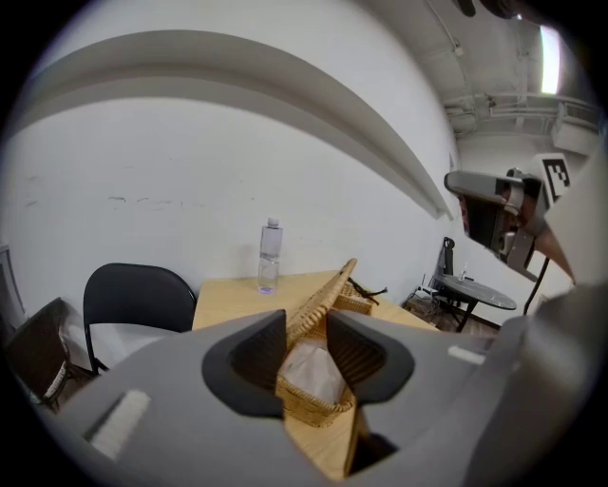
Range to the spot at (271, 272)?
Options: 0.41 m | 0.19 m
0.41 m
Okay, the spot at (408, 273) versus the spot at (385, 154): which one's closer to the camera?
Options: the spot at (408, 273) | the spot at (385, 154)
the spot at (385, 154)
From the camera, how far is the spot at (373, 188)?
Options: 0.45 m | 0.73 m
0.73 m
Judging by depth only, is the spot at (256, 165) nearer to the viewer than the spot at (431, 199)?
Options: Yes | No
Yes
